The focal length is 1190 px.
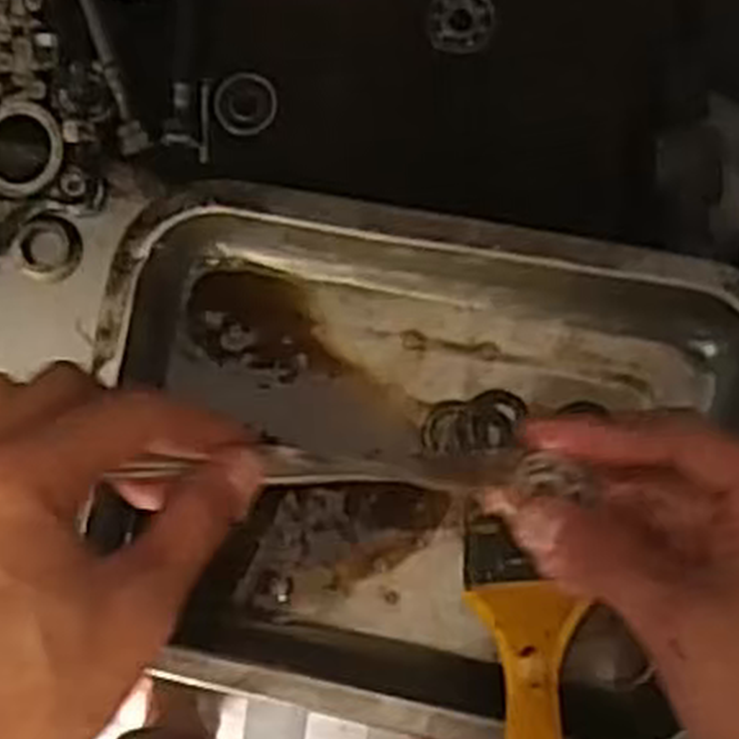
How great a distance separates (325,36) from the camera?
50.1 centimetres

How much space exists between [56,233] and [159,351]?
0.07 m

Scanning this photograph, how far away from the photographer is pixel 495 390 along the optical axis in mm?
481

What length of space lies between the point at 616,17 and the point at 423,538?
22.3 centimetres

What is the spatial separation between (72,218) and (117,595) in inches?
8.34

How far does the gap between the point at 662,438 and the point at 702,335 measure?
10.7cm

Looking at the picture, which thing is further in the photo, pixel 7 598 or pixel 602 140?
pixel 602 140

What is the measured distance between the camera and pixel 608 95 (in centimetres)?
49.0

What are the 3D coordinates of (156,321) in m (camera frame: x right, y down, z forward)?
(-0.085, -0.019, 0.473)

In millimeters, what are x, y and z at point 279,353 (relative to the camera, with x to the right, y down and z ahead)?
(-37, -7, 490)

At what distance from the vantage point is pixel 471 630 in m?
0.46

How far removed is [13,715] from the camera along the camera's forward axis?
0.32 meters

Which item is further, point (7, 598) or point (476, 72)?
point (476, 72)

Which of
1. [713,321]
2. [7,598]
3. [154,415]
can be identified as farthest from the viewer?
[713,321]

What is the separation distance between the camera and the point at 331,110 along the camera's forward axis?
1.639ft

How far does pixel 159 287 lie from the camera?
47.0 cm

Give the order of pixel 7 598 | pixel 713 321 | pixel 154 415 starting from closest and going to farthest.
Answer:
pixel 7 598, pixel 154 415, pixel 713 321

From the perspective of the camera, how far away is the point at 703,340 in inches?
18.07

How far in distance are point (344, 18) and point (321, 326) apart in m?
0.13

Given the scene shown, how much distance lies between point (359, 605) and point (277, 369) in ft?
0.33

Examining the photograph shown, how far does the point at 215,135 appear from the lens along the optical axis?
49.5cm

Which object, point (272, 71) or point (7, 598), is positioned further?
point (272, 71)

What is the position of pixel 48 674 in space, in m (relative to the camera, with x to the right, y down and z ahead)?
(-0.088, 0.083, 0.319)
